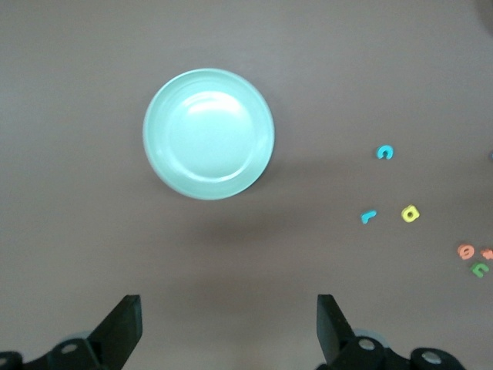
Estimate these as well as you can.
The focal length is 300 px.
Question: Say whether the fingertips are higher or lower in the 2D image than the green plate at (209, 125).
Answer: lower

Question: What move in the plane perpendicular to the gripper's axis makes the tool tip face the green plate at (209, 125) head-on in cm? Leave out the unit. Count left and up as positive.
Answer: (5.2, 13.4)

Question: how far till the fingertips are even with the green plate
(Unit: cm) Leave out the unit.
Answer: 32.0

